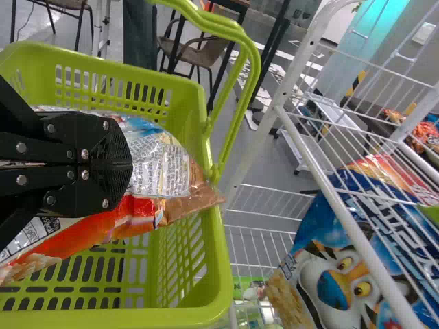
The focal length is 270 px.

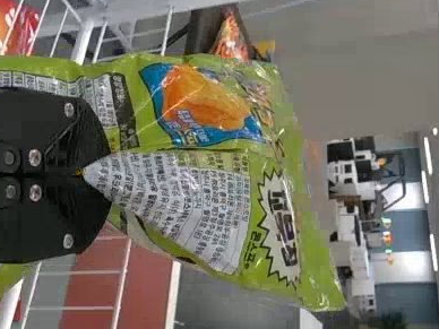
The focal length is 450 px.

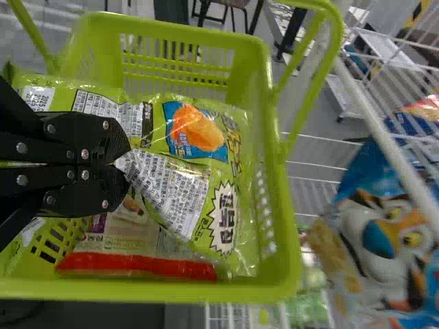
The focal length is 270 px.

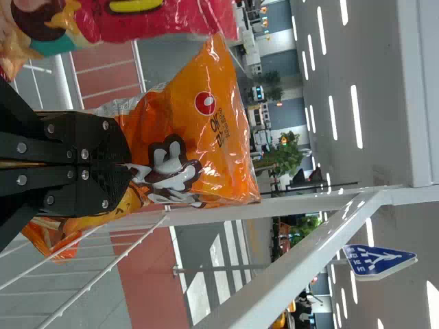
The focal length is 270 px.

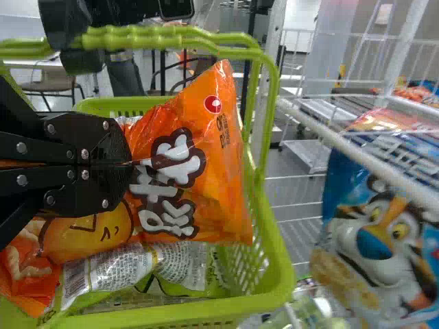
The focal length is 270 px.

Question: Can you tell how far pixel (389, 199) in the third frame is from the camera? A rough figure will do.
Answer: 0.37 meters

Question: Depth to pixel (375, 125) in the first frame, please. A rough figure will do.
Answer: 1.27 meters

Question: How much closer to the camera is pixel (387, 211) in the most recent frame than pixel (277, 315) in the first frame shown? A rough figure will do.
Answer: 0.09 meters

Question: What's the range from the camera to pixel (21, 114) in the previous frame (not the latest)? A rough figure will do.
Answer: 0.10 meters

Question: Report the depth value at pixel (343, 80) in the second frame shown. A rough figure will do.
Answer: 2.00 meters

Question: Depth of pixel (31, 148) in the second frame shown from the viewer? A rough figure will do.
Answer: 0.13 meters

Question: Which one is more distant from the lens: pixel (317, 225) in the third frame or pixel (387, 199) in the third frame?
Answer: Pixel (317, 225) in the third frame

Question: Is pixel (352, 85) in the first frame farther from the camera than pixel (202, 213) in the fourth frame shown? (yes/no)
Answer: Yes

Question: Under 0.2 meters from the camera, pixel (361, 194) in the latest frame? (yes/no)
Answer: No

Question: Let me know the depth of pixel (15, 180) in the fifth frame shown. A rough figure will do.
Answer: 0.09 meters

